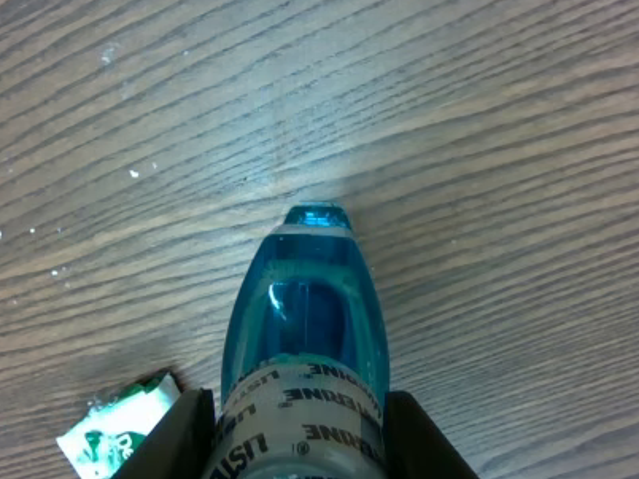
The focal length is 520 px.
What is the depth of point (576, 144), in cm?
22.6
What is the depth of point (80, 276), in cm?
25.1
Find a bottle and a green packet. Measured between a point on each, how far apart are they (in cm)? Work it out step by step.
Bottle: at (296, 457), depth ≈ 6.9 cm
Green packet: at (99, 443), depth ≈ 22.9 cm
Difference across the image ≈ 10.8 cm
Depth difference = 22.9 - 6.9 = 16.0 cm
Total distance = √(difference across the image² + depth difference²) = √(10.8² + 16.0²) = 19.3 cm
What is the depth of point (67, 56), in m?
0.24
